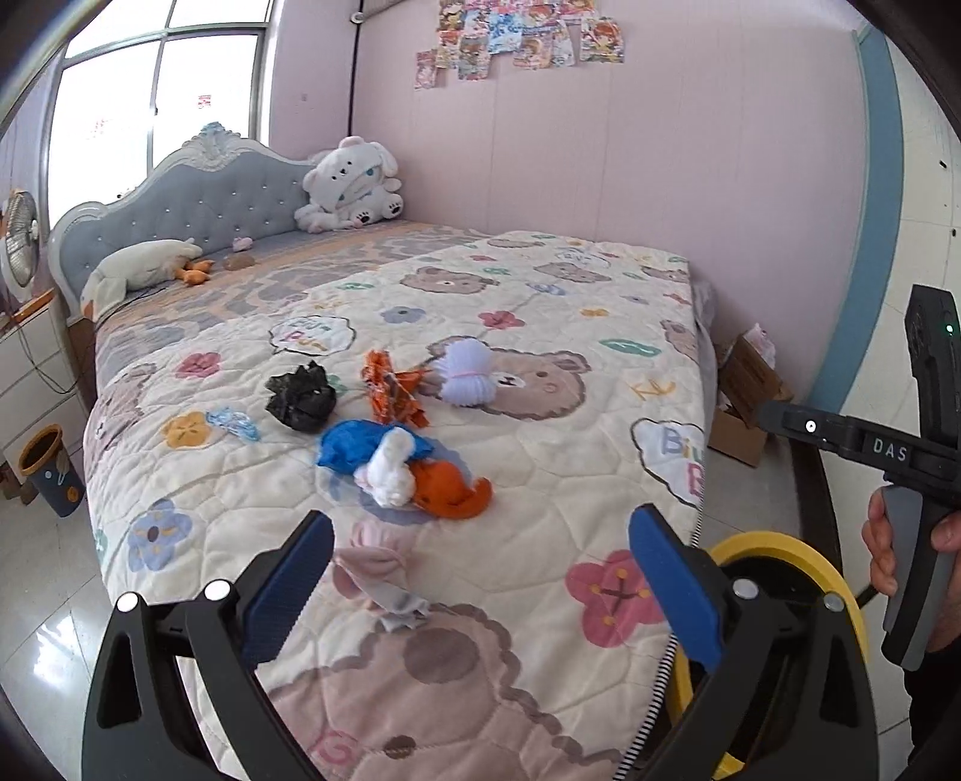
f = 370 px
In a nearest-first ordering of the white wad and the plush toy by distance from the camera, would placing the plush toy first be wrong or correct? Answer: wrong
Applying a synthetic depth-of-field filter focused right near the lens, which would lose less detail, the white wad or the orange wrapper? Answer: the white wad
